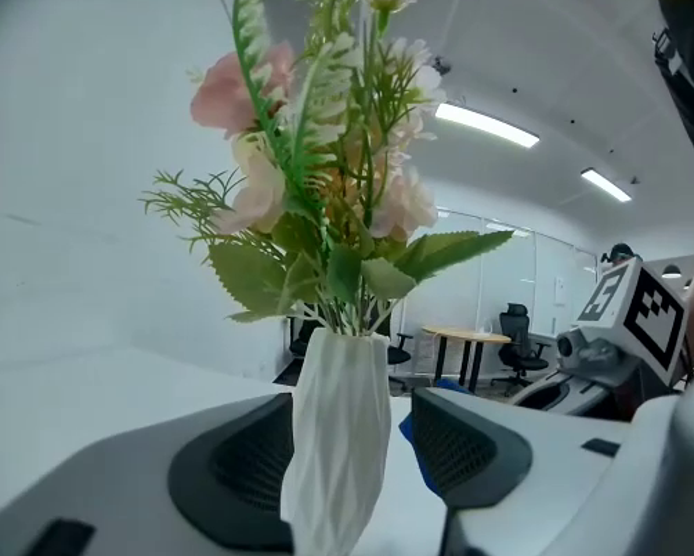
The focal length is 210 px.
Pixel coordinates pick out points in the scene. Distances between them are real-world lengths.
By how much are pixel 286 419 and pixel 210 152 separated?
1027 millimetres

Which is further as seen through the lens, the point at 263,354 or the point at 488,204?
the point at 488,204

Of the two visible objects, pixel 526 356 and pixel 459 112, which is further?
pixel 526 356

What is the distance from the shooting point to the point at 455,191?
2.64m

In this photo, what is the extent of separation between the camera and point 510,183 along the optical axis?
262.0cm

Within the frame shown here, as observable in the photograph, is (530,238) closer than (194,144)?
No

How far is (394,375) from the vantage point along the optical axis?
2568 millimetres

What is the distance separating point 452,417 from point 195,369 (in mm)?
591

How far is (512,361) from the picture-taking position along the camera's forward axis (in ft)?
8.03

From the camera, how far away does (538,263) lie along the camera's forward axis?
2601mm

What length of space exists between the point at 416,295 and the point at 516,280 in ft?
5.30

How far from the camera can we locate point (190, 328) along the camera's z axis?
2.459 feet

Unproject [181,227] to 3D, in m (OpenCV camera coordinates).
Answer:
(-0.609, -0.195, 0.655)

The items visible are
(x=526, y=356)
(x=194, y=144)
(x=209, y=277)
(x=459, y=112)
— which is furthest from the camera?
(x=526, y=356)

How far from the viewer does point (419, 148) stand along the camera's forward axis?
2.65 m

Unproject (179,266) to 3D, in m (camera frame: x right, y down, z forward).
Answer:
(-0.627, -0.052, 0.666)

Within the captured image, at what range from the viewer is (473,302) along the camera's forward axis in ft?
8.57

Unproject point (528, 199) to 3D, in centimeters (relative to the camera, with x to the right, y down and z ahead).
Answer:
(287.4, -129.5, 262.2)

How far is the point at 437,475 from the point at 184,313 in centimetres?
95.2

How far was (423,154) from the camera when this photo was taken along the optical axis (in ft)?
8.71

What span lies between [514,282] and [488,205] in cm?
120.2

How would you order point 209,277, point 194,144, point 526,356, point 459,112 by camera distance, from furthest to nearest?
point 526,356 → point 459,112 → point 209,277 → point 194,144

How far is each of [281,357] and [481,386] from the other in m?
2.82
